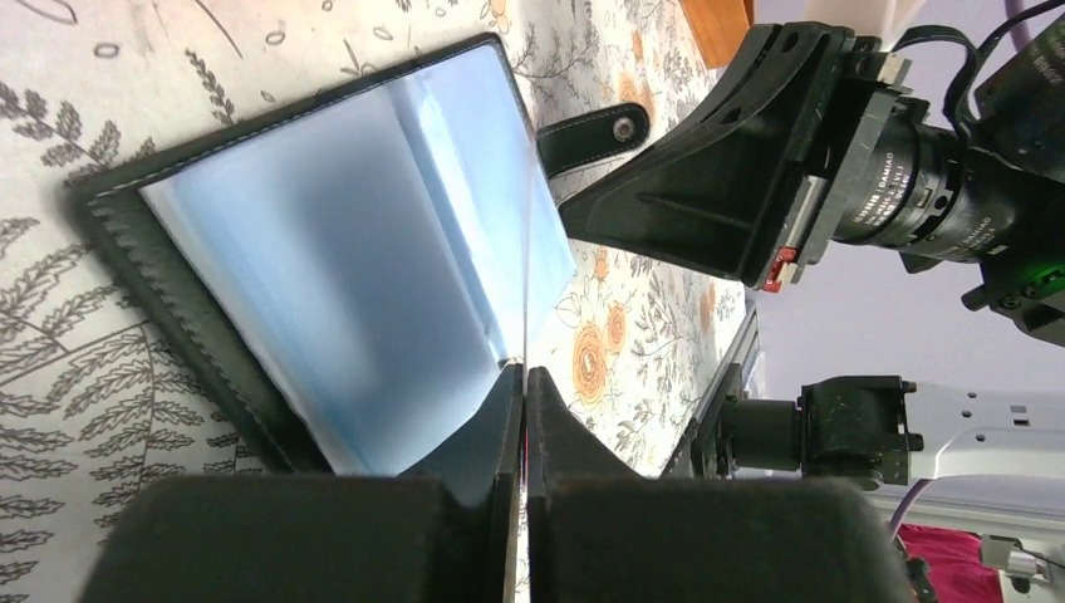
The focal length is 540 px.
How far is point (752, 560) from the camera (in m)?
0.030
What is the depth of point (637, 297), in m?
0.334
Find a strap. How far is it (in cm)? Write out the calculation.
Position in the image: (604, 132)
Opposite edges: (586, 113), (602, 158)
Span in the image = √((602 − 586)² + (158 − 113)²) = 48 px
Real span ≈ 2.0 cm
Distance from the camera = focal length × real span ÷ span in the image = 540 × 2.0 ÷ 48 = 22.5 cm
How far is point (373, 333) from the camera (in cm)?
13.7
